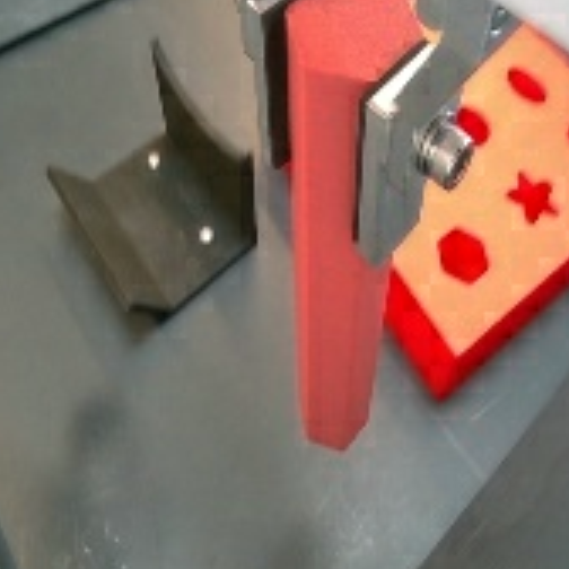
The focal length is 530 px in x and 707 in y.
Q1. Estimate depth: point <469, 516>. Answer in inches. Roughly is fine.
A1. I'd estimate 12 in.

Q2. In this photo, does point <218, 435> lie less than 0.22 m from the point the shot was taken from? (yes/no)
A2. no

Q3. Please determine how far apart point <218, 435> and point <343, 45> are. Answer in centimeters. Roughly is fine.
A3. Looks like 26 cm.

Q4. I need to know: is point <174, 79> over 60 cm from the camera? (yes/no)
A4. no

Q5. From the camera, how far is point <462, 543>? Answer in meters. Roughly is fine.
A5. Roughly 0.30 m from the viewpoint.

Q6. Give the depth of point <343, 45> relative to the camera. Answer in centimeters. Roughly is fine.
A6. I'd estimate 12 cm.

